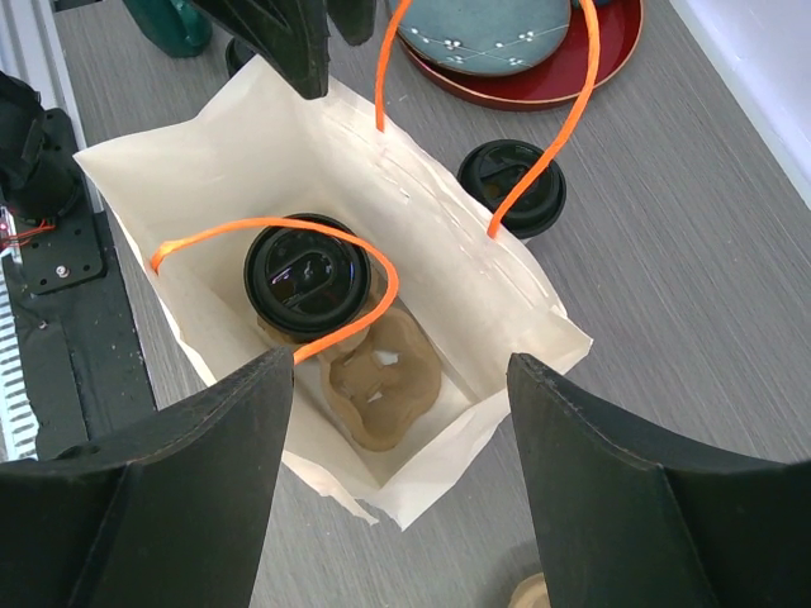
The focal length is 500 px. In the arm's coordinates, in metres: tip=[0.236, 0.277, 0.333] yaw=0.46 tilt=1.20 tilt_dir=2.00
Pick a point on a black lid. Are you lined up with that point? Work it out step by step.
Black lid: pixel (308, 279)
Spot straight below the gripper: (381, 431)
Error right in the picture: about -0.054 m
Error up in the picture: about 0.094 m
Picture right, in the arm's axes = (cos(yaw), sin(yaw)) = (cos(0.46), sin(0.46)) = (0.896, 0.444)
Picture up, in the arm's axes = (-sin(yaw), cos(yaw)) = (-0.444, 0.896)
Move = error right * picture right + error up * picture up = -0.054 * (0.896, 0.444) + 0.094 * (-0.444, 0.896) = (-0.090, 0.060) m
New position = tip + move = (0.236, 0.277) + (-0.090, 0.060) = (0.146, 0.337) m
Length of the move = sqrt((-0.090)^2 + 0.060^2) = 0.108 m
Lined up (within 0.02 m)? 0.108 >= 0.02, so no
